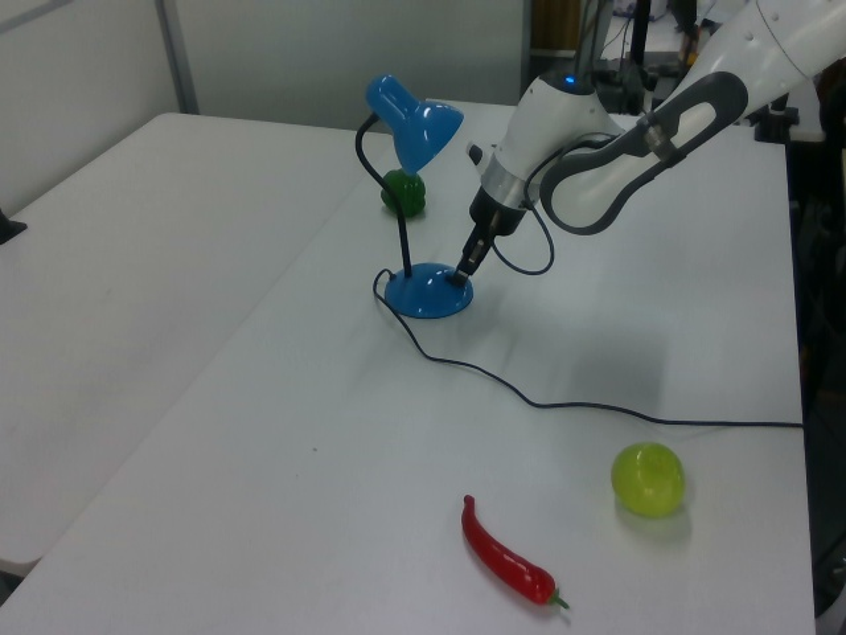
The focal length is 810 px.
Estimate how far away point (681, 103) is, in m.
0.880
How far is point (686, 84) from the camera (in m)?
0.886
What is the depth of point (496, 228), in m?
1.122
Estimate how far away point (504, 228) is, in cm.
112.2
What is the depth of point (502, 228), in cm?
112.2
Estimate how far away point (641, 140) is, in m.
0.906
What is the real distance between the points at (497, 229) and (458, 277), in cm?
12.4
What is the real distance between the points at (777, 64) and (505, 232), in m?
0.406
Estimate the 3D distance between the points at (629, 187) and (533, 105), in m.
0.169
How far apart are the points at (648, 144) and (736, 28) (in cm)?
15.0
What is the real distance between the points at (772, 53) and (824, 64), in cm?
6.0
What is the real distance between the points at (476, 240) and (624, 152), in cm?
28.0
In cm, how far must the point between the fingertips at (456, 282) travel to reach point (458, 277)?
2.4
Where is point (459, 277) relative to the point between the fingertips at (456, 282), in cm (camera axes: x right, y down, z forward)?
0.3, -0.7, -2.4
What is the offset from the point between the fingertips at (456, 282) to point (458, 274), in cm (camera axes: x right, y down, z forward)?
0.1, -1.1, -2.6
